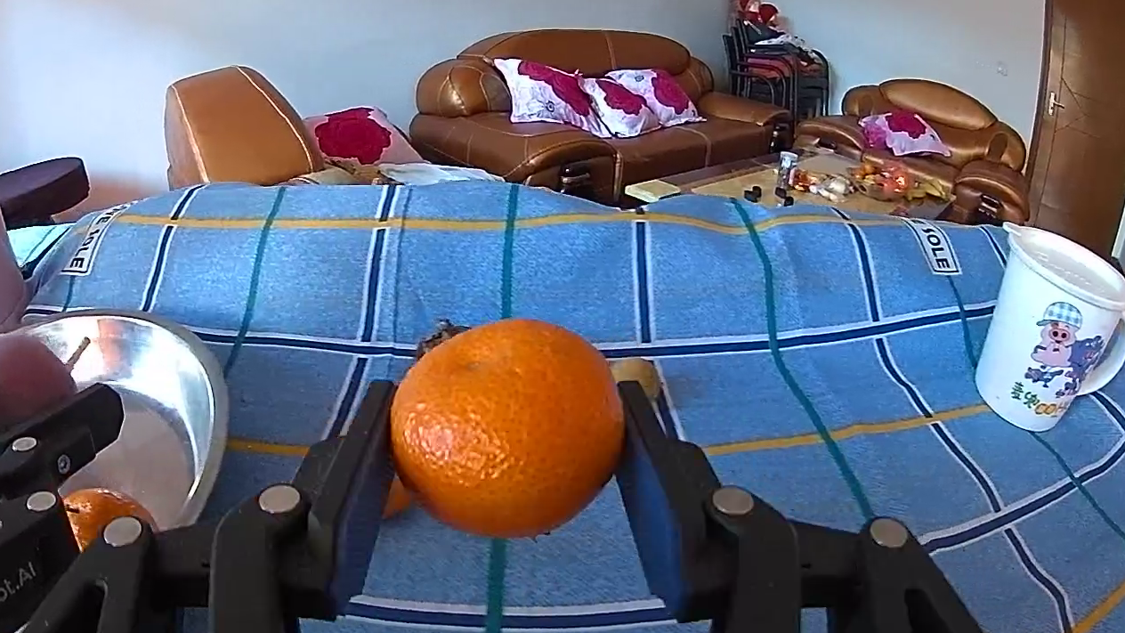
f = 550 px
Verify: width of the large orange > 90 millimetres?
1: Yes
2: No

2

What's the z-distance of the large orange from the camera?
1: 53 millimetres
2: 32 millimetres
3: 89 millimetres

3

